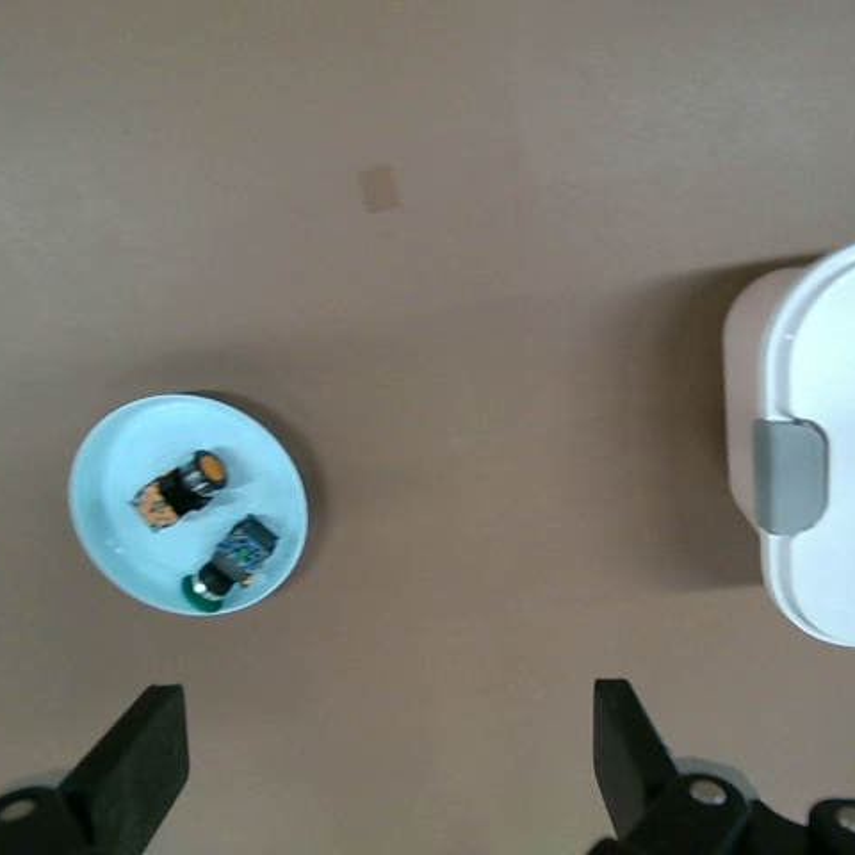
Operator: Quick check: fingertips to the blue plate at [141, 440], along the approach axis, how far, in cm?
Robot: about 38.0 centimeters
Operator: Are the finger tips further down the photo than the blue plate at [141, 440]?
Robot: yes
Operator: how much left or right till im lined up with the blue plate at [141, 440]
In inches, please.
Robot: left: 8.8 inches
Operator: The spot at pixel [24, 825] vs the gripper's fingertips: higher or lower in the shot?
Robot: lower
